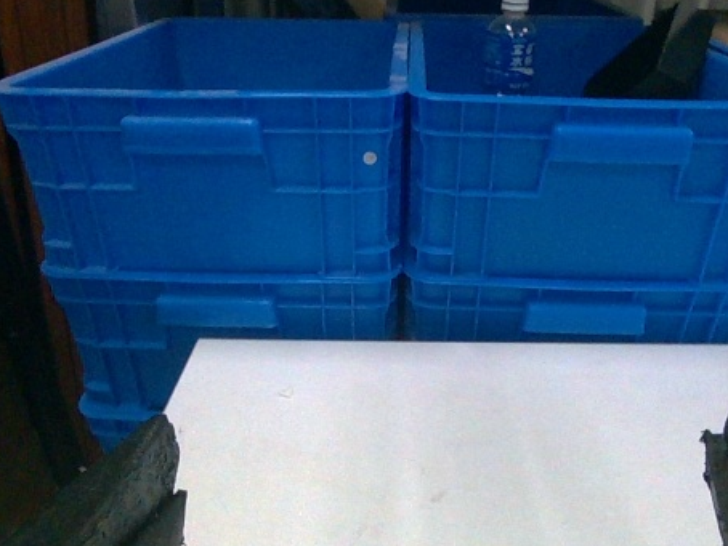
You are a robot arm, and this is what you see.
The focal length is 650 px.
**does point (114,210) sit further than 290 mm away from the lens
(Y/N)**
Y

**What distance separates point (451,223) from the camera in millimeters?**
around 533 mm

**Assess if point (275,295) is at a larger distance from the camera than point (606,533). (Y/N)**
Y

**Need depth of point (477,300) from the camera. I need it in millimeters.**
around 561 mm

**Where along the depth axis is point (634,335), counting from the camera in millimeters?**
around 559 mm

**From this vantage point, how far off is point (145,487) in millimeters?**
around 86 mm

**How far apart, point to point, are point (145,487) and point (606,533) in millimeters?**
around 366 mm

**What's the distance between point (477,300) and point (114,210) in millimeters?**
around 309 mm

